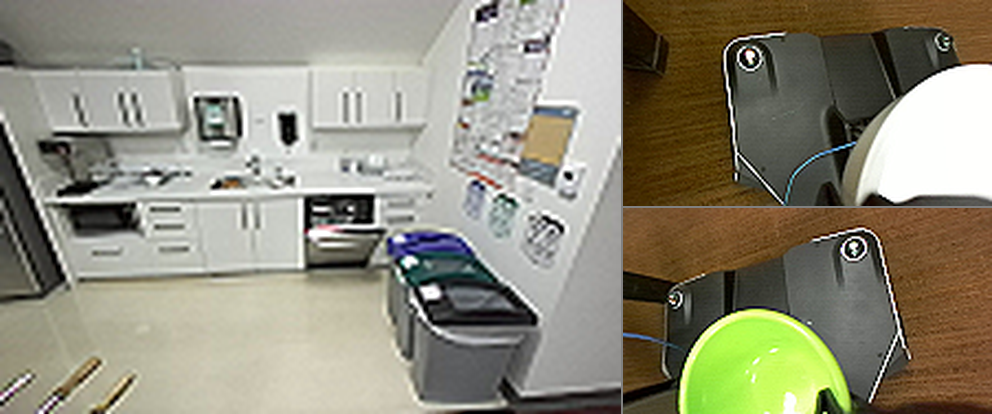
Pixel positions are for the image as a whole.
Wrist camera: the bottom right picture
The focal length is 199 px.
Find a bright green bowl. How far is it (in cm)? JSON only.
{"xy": [755, 367], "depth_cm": 17.0}
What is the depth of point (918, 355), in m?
0.475
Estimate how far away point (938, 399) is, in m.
0.500
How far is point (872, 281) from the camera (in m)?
0.418
